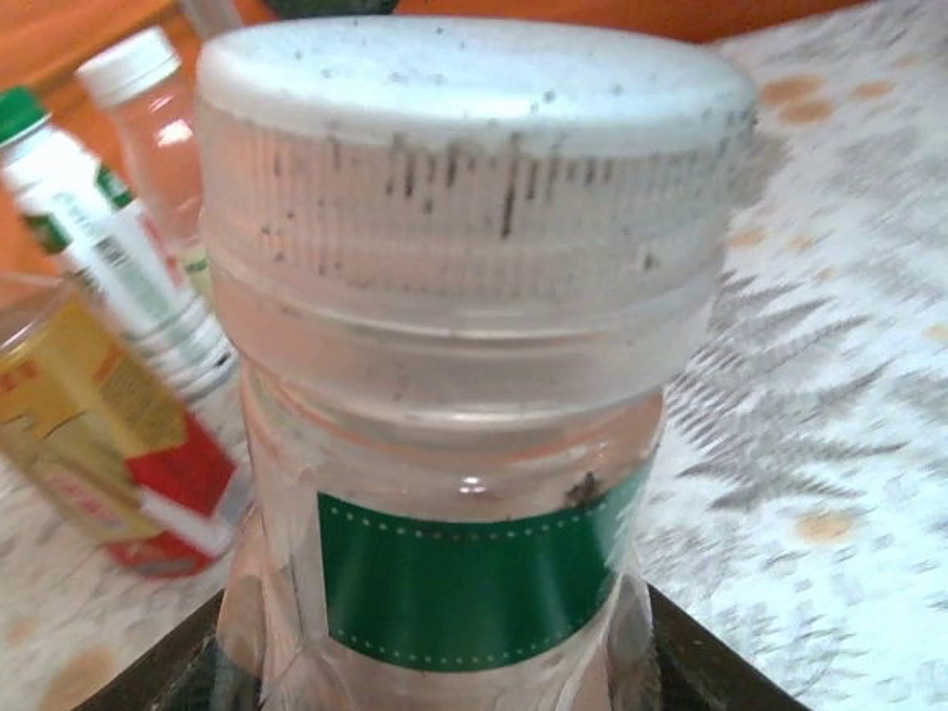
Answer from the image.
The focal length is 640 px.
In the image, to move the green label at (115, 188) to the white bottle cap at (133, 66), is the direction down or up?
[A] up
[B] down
A
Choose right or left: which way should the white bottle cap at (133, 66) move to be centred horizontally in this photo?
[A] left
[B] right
B
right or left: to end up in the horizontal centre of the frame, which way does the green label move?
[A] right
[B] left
A
